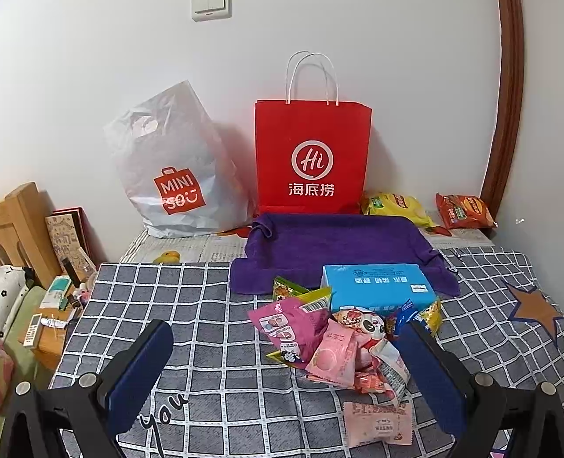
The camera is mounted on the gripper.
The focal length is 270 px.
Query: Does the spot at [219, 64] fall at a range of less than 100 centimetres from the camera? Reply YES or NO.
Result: YES
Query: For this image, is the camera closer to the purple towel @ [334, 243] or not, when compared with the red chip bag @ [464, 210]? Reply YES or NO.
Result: YES
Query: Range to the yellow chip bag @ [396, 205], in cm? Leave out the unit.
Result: 61.5
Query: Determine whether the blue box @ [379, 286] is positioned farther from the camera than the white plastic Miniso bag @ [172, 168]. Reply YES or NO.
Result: NO
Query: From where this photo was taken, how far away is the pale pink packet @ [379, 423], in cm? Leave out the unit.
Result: 20.8
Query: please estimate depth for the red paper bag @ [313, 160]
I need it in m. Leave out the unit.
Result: 0.532
